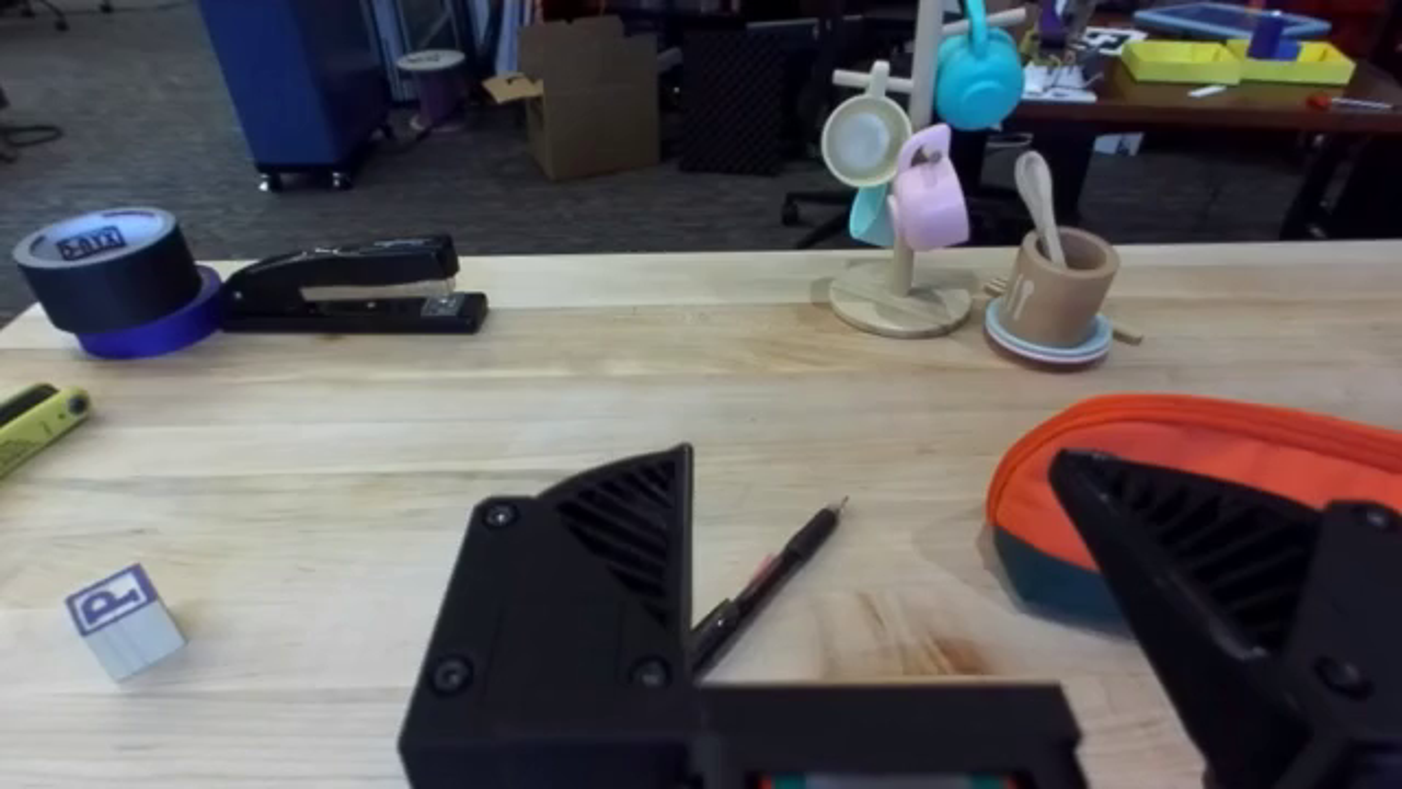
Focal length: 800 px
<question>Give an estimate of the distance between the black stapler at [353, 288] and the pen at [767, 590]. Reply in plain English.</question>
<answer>Around 36.6 cm.</answer>
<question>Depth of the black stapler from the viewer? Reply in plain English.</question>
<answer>It's roughly 55.2 cm from the lens.</answer>
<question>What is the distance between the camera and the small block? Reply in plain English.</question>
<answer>Roughly 33.0 cm.</answer>
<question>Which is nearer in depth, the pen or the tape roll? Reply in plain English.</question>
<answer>The pen is nearer the lens.</answer>
